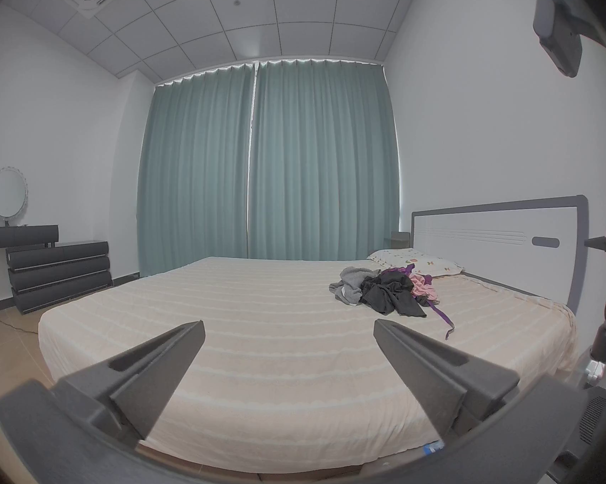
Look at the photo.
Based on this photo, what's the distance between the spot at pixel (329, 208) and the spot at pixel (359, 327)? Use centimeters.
155.4 cm
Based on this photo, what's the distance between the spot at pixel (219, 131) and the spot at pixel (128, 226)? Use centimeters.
172.2 cm
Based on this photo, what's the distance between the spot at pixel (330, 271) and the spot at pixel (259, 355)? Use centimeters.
92.6 cm
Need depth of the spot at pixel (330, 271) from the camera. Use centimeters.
127.9 cm
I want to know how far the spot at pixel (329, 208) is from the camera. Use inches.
77.1 in
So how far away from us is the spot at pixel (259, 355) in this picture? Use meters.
0.403 m
